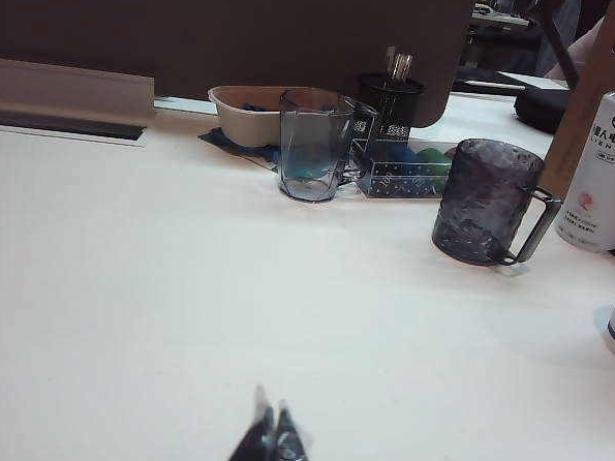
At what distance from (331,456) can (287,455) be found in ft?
0.075

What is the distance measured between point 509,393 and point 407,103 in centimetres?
39.6

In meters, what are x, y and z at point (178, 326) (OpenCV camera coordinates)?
(-0.086, 0.064, 0.314)

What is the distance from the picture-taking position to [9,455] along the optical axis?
226 mm

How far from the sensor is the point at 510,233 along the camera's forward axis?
413 millimetres

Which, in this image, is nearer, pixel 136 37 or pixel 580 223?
pixel 580 223

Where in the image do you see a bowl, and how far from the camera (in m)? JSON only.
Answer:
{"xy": [245, 113], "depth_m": 0.534}

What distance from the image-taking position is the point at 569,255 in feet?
1.522

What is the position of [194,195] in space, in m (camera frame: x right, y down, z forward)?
(-0.113, -0.035, 0.476)

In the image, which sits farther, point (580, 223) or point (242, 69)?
point (242, 69)

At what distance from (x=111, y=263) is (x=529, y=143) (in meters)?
0.663

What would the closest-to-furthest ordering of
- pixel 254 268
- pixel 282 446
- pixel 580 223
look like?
pixel 282 446 → pixel 254 268 → pixel 580 223

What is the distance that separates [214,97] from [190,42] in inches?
5.48

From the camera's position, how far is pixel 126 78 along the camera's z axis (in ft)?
2.031

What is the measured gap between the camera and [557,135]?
1.865 ft

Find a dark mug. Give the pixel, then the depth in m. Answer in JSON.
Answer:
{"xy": [487, 203], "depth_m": 0.398}

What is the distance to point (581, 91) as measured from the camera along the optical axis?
0.526 m

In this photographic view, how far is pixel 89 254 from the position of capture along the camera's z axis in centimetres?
37.1

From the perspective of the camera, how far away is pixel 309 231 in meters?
0.443
